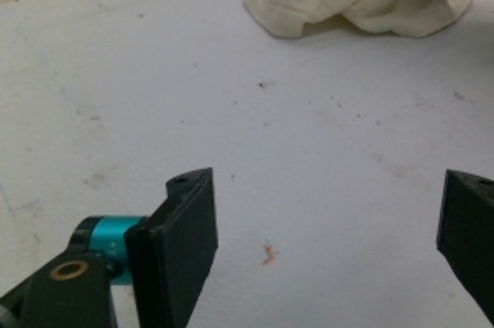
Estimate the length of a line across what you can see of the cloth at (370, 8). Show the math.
True size ≈ 22.2 cm
Edge pixels: (248, 8), (465, 8)
Apparent size = 465 − 248 = 217 px
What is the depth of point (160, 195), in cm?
19.6
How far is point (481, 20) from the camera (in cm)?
35.3
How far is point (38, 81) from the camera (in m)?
0.259
